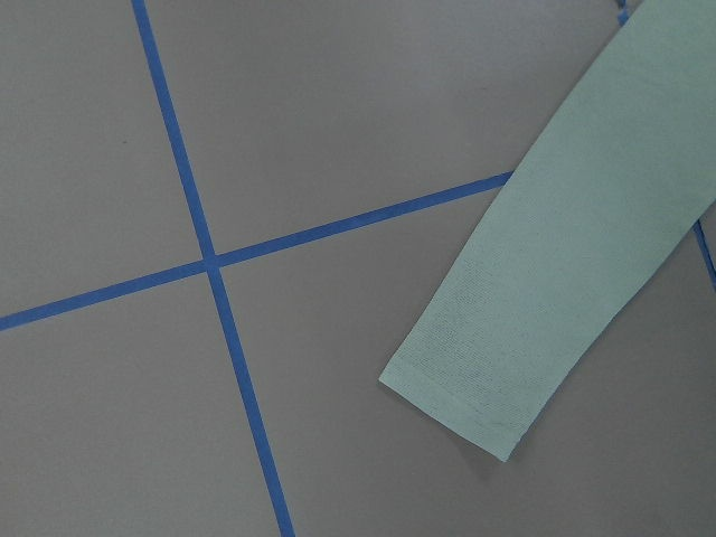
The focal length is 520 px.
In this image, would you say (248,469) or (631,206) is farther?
(631,206)

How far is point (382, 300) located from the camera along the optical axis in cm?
41.6

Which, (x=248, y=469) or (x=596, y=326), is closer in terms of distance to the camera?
(x=248, y=469)

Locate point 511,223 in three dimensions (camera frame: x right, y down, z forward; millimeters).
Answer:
(126, -40, 427)

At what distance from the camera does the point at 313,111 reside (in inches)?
16.79

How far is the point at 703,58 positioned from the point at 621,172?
135 mm

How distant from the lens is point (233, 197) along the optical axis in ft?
1.36

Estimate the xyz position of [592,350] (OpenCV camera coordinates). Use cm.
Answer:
(19.1, 6.5, 42.4)

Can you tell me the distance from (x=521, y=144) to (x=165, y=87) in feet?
0.97

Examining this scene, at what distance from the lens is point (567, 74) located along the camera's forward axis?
44.7 cm

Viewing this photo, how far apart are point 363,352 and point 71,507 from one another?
24.5 cm

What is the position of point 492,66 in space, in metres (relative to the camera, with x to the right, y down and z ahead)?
(0.114, -0.174, 0.442)

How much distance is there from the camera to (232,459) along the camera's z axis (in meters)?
0.40

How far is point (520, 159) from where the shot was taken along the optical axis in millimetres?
437

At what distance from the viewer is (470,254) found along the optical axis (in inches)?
16.62

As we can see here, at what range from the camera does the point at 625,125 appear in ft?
1.46

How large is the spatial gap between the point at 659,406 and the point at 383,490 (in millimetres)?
235

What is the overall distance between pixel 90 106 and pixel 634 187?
45.2 cm

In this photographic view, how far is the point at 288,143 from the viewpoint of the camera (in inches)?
16.62

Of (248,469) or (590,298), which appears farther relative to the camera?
(590,298)

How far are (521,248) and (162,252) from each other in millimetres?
287
